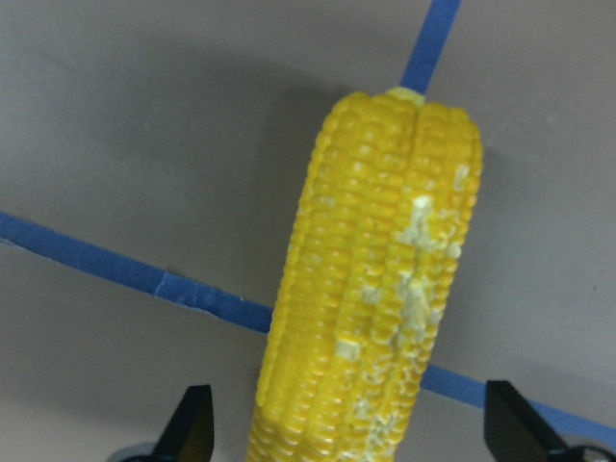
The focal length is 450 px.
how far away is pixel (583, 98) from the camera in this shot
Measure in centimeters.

17.8 cm

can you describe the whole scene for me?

a yellow ear of corn, with some paler patches on it, lies on a plain grey surface. blue lines that look like tape run across the surface and pass under the corn. dark gripper tips poke in at the bottom of the view.

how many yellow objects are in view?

there is just one yellow object.

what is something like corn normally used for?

corn is normally eaten as food, though a fake one would be for pretend play or display.

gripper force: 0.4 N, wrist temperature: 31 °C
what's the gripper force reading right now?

0.4 N

